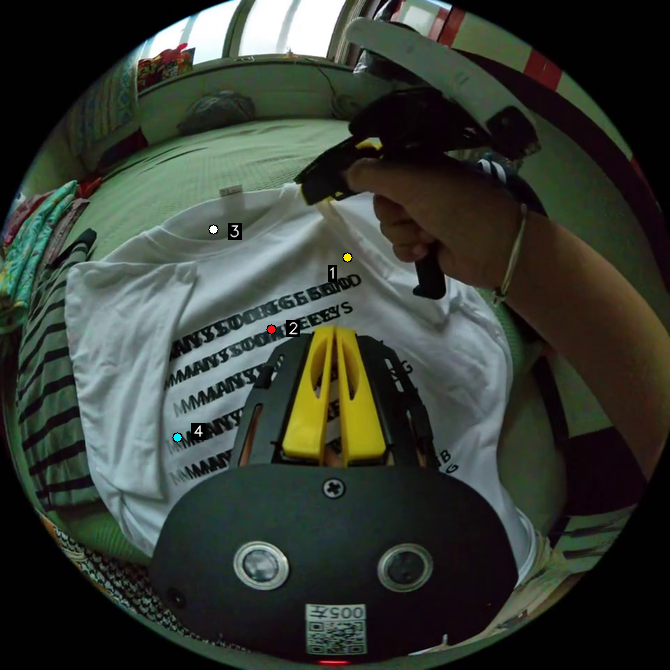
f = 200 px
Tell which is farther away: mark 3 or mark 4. Mark 3
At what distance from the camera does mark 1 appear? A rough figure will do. 23 centimeters
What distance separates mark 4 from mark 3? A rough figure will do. 23 centimeters
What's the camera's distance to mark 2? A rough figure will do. 18 centimeters
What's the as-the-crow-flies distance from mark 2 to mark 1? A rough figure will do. 13 centimeters
